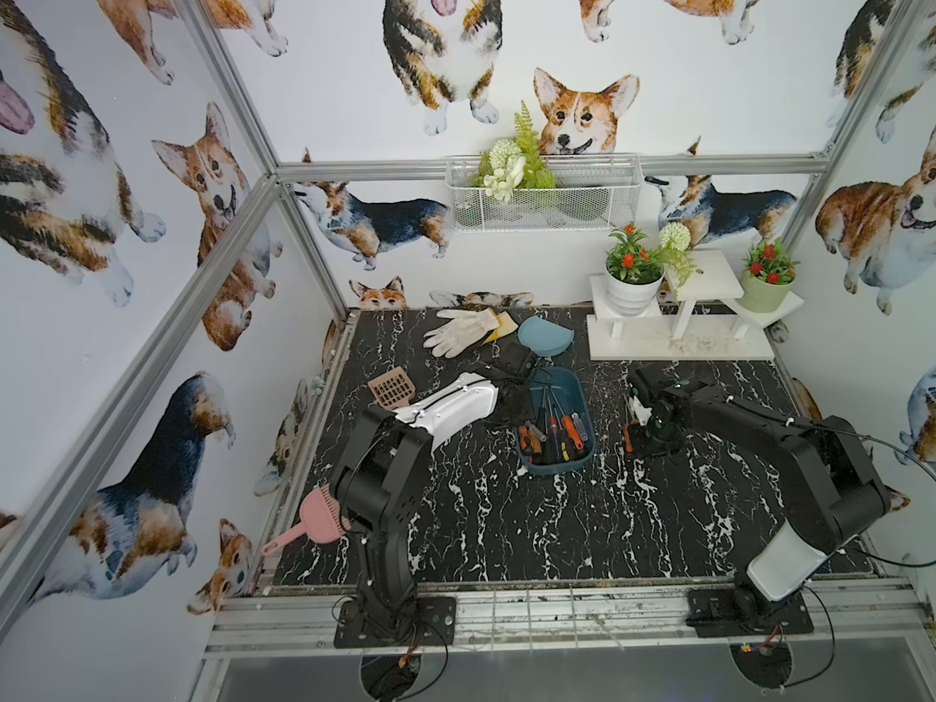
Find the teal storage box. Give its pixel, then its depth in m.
(571, 391), 1.017 m
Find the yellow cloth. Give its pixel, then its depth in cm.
(505, 325), 119.1 cm
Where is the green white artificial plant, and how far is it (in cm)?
(508, 167), 80.3 cm
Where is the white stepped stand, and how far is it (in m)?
(701, 316), 1.235 m
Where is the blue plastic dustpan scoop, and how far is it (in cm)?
(543, 337), 117.5 cm
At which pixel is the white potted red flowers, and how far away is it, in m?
(634, 278), 0.956 m
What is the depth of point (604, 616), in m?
0.767
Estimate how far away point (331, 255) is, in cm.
112.4
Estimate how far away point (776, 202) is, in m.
1.043
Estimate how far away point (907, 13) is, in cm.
74.2
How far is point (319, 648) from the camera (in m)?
0.731
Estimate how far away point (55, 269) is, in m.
0.504
